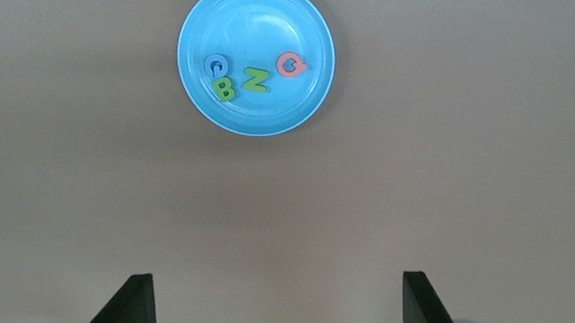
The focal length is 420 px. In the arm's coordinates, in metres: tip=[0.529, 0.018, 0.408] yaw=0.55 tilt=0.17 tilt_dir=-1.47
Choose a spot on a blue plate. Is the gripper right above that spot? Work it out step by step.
Blue plate: at (256, 53)
Going straight down, the gripper lands at: (316, 92)
Gap right in the image ≈ -0.078 m
Gap up in the image ≈ 0.049 m
Image right, in the arm's axes = (cos(yaw), sin(yaw)) = (cos(0.55), sin(0.55)) = (0.853, 0.523)
Image up, in the arm's axes = (-sin(yaw), cos(yaw)) = (-0.523, 0.853)
Move = gap right · image right + gap up · image up = -0.078 · (0.853, 0.523) + 0.049 · (-0.523, 0.853) = (-0.092, 0.001) m
New position = tip + move = (0.529, 0.018) + (-0.092, 0.001) = (0.437, 0.019) m
Length of the move = √((-0.092)² + 0.001²) = 0.092 m
Lined up (within 0.02 m)? 0.092 ≥ 0.02, so no
